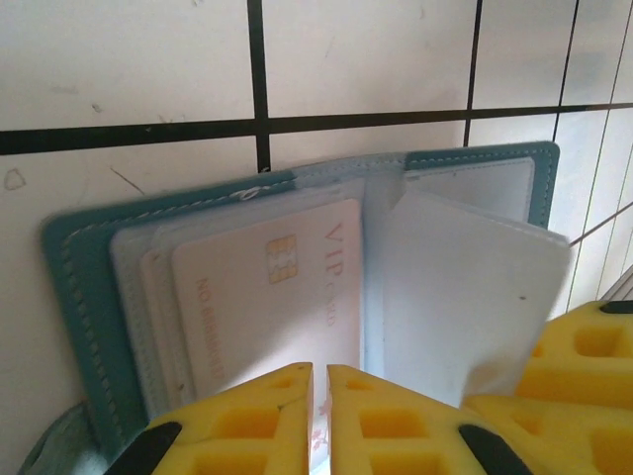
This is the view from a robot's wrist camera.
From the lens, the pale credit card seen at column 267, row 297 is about 9.8 centimeters away.
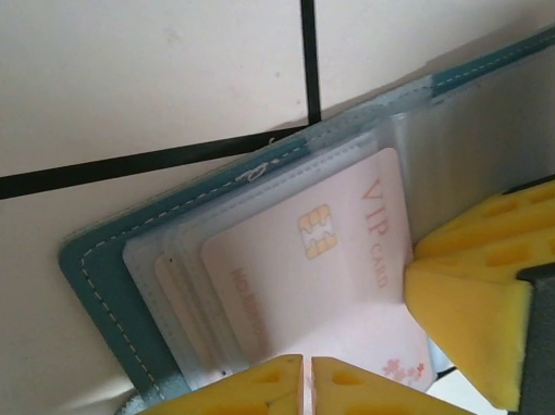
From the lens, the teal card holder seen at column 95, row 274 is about 8.7 centimeters away.
